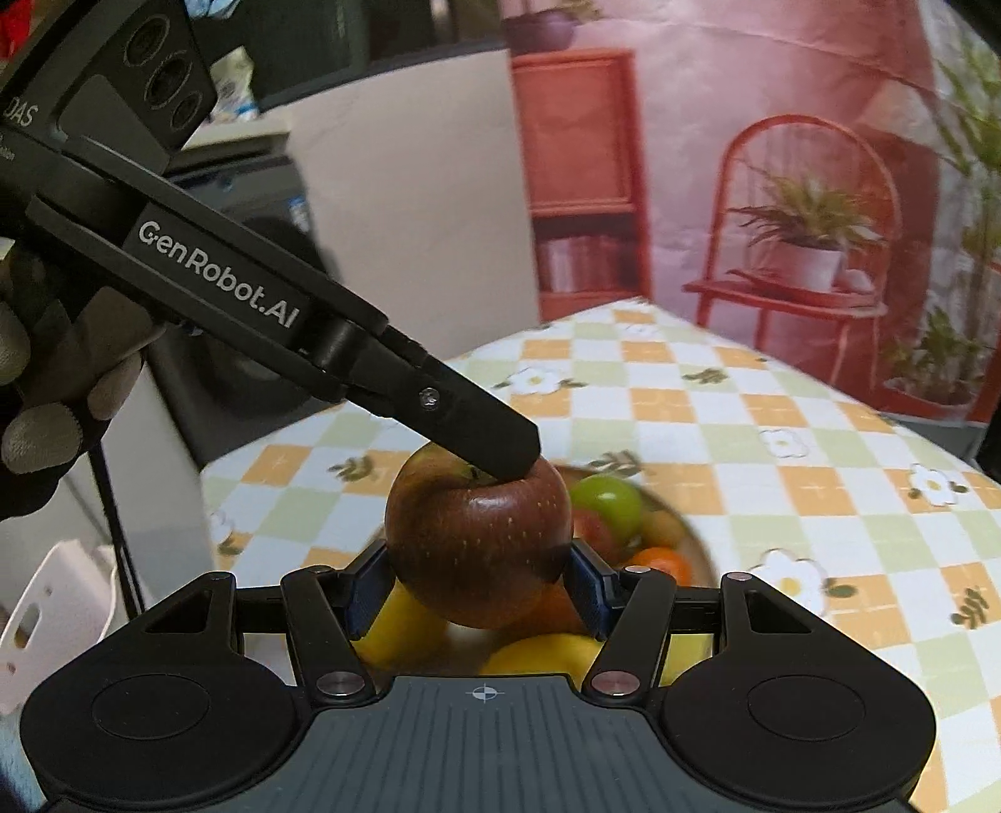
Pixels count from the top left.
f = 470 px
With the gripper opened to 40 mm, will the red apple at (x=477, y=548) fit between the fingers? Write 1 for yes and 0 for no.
0
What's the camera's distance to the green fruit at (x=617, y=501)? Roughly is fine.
The camera is 241 mm from the green fruit at (x=617, y=501).
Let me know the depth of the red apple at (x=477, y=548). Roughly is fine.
Around 115 mm.
